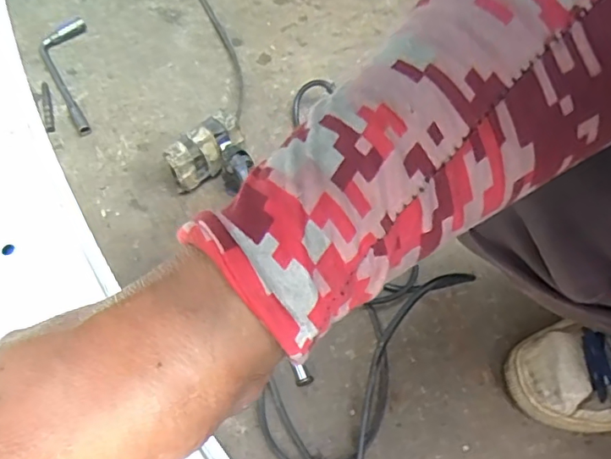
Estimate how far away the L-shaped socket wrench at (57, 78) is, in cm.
66.6
